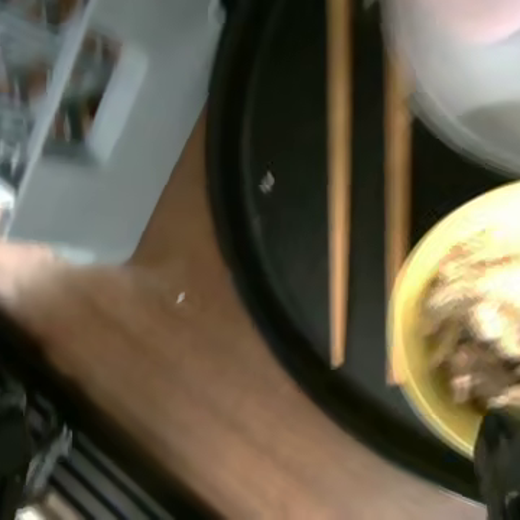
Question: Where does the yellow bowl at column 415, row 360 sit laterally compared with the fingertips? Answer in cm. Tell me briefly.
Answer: Looks like 6.8 cm to the right.

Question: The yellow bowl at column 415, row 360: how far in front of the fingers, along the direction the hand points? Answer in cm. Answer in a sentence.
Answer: It's 8.8 cm.

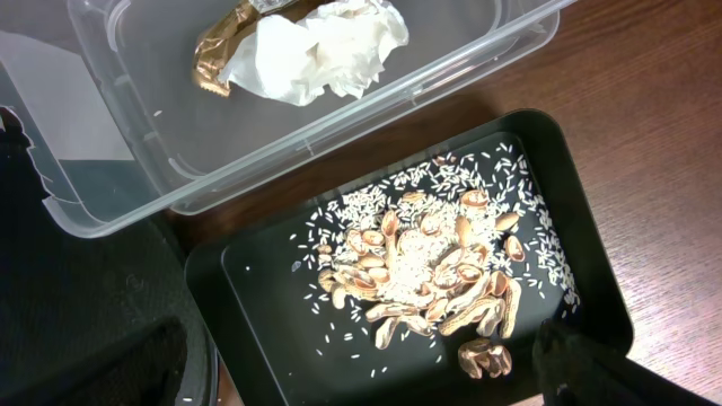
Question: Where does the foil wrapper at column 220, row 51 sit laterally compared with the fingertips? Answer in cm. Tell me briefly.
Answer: Looks like 9.3 cm to the left.

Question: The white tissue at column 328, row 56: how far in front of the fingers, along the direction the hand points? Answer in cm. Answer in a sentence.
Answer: It's 15.9 cm.

